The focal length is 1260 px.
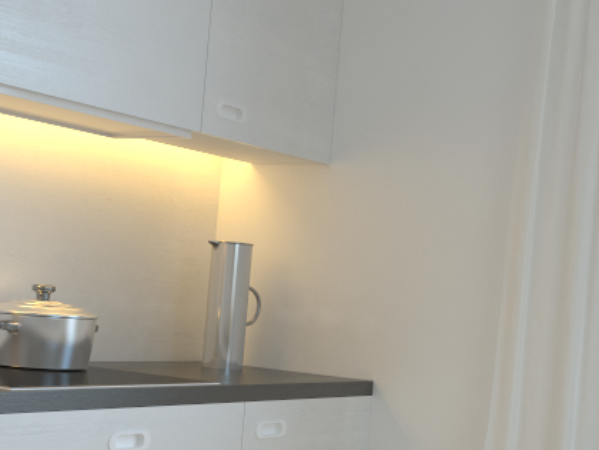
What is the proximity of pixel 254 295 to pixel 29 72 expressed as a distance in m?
1.19

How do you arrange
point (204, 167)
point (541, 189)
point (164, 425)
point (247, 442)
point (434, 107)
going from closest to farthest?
1. point (164, 425)
2. point (247, 442)
3. point (541, 189)
4. point (434, 107)
5. point (204, 167)

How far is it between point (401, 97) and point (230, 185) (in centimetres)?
62

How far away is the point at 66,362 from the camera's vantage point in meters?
2.93

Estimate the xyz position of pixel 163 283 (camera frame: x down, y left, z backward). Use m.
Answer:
(0.17, 0.39, -3.64)

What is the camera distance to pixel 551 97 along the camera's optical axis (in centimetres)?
321

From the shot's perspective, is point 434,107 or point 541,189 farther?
point 434,107

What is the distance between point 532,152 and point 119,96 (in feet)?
3.46

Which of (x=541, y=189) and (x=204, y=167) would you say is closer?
(x=541, y=189)

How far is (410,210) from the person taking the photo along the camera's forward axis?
3.47 meters

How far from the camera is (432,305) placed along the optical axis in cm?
341

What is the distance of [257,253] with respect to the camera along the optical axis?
12.3 ft

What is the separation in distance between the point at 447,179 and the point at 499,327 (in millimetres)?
450

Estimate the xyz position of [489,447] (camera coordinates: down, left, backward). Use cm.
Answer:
(57, -49, -319)

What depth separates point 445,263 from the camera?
340 centimetres

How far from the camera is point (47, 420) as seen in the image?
2455mm

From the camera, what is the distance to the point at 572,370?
10.0 ft

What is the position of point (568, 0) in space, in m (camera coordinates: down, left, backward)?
(-0.57, -0.69, -3.21)

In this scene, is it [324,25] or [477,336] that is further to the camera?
[324,25]

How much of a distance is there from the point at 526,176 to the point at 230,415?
0.97 m

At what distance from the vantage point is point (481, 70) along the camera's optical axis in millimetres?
3393

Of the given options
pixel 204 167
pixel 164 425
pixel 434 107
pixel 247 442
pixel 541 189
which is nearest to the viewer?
pixel 164 425

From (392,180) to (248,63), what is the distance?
0.54 m
